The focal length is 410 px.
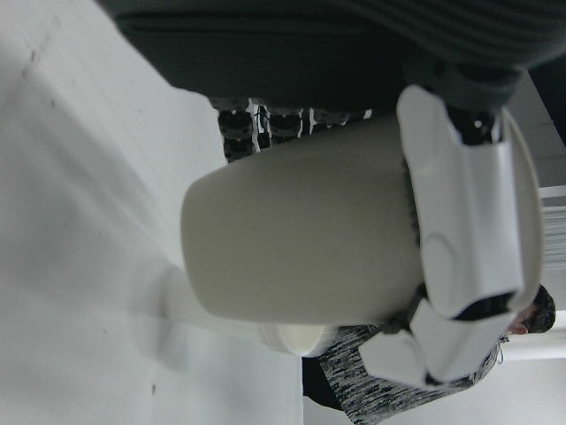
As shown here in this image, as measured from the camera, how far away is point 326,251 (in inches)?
4.25

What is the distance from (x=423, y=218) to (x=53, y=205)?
196mm

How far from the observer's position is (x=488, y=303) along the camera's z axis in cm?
7.9

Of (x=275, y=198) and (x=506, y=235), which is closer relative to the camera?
(x=506, y=235)

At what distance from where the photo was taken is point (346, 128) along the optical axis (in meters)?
0.115

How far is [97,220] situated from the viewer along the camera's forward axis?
0.248 meters

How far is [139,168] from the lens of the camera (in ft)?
1.001

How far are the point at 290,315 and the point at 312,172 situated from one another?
0.140 feet

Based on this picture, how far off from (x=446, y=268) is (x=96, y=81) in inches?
10.00

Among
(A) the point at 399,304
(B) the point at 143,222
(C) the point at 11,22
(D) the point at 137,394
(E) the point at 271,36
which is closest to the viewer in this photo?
(E) the point at 271,36

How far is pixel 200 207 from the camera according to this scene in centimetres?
12.8

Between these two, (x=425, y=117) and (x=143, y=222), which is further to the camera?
(x=143, y=222)

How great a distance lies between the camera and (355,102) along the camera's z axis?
3.77 inches

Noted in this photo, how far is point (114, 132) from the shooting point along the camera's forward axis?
276mm

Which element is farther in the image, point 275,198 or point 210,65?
point 275,198

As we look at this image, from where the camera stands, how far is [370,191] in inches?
4.07

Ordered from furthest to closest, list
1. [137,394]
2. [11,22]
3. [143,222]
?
[143,222] → [137,394] → [11,22]

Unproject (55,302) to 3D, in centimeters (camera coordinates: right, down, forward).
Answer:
(-11.6, 4.6, 20.6)

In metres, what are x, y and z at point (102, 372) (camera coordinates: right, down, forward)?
(-0.106, 0.094, 0.238)

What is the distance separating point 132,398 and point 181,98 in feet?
0.895

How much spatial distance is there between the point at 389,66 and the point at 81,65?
226 millimetres

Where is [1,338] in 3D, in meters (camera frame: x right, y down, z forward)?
(-0.120, 0.054, 0.173)

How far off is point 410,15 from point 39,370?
0.706 feet
